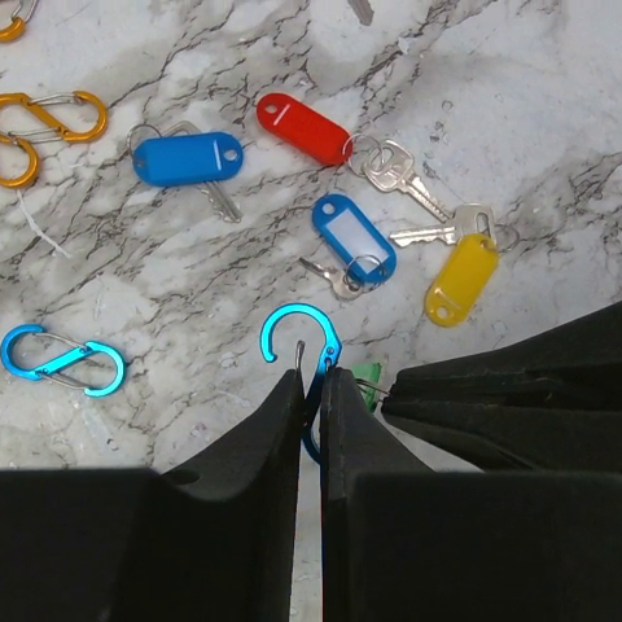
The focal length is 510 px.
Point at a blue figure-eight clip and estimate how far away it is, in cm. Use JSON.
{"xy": [48, 369], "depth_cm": 21.2}
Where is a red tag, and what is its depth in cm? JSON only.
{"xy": [285, 117], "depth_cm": 23.6}
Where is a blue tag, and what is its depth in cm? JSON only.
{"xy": [193, 158], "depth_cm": 22.8}
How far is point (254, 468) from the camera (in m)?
0.077
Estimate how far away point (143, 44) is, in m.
0.234
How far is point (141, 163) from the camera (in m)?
0.224
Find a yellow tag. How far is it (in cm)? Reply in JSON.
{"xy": [460, 281], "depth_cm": 24.2}
